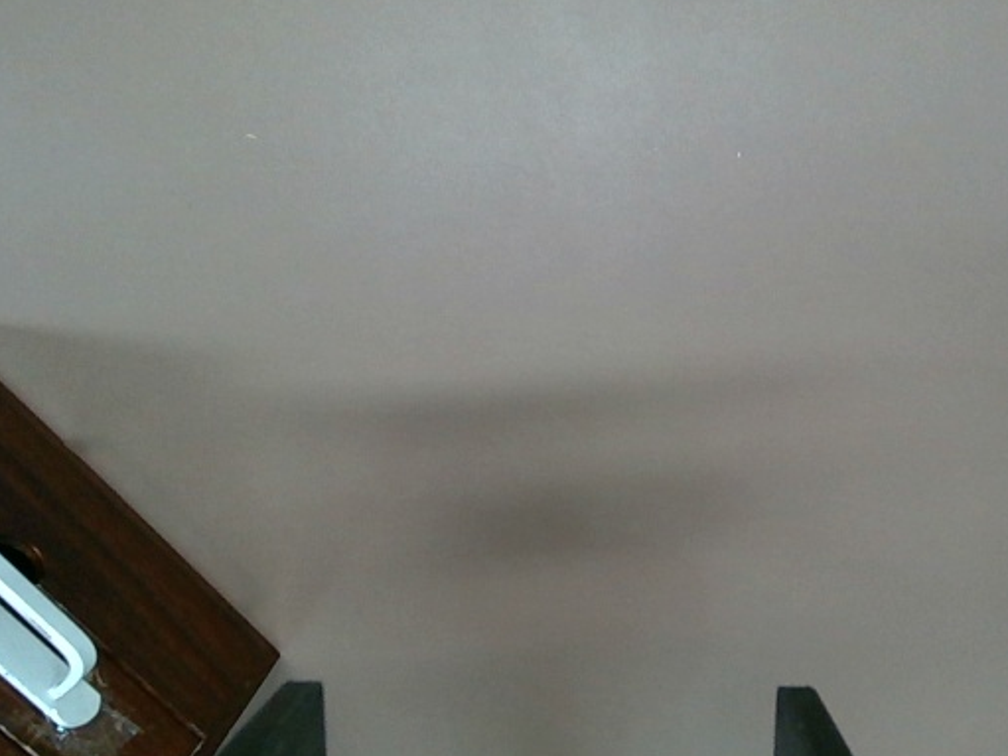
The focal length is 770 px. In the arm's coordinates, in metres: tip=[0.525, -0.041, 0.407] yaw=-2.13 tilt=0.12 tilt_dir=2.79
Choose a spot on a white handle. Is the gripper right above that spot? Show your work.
White handle: at (18, 632)
Spot straight below the gripper: (566, 327)
Error right in the image ≈ -0.309 m
Error up in the image ≈ -0.140 m
Image right, in the arm's axes = (cos(yaw), sin(yaw)) = (cos(-2.13), sin(-2.13)) = (-0.531, -0.848)
Image up, in the arm's axes = (-sin(yaw), cos(yaw)) = (0.848, -0.531)
Move = error right × image right + error up × image up = -0.309 × (-0.531, -0.848) + (-0.140) × (0.848, -0.531) = (0.045, 0.336) m
Goal = tip + move = (0.525, -0.041) + (0.045, 0.336) = (0.570, 0.295) m
Length of the move = √(0.045² + 0.336²) = 0.339 m
Lined up (within 0.02 m)? 0.339 ≥ 0.02, so no
